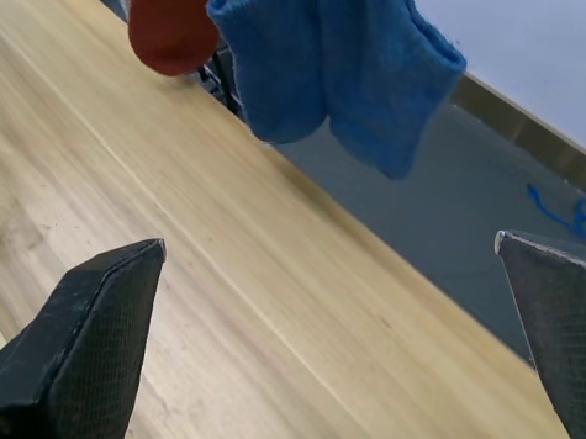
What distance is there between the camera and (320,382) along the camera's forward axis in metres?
0.274

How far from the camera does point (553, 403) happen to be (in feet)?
0.278

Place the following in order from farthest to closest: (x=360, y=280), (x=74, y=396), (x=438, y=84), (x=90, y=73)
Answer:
(x=90, y=73), (x=360, y=280), (x=438, y=84), (x=74, y=396)

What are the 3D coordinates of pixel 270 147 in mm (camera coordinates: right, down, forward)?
(-17, -55, 363)

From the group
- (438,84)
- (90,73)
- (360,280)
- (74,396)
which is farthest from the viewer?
(90,73)

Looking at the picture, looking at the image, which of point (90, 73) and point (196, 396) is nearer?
point (196, 396)

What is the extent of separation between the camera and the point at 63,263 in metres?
0.328

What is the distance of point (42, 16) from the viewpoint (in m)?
0.468

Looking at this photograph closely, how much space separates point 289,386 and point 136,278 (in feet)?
0.671

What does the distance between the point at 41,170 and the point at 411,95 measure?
0.289m

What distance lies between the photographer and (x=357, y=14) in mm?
220

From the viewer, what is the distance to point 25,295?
32.0 centimetres

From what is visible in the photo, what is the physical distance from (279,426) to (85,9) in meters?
0.429

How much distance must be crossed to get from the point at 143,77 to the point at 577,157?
3.325 feet

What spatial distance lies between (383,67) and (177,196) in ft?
0.599

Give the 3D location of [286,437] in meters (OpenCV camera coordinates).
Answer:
(-0.003, 0.116, 0.261)

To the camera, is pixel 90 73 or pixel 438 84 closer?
pixel 438 84

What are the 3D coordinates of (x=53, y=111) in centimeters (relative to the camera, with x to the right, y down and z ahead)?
(-20.2, -9.1, 39.8)

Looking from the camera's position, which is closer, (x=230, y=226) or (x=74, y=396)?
(x=74, y=396)

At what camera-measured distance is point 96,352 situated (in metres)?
0.071

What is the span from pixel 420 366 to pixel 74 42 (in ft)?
1.340

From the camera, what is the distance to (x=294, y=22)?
0.767 ft

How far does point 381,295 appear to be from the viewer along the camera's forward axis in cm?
29.7
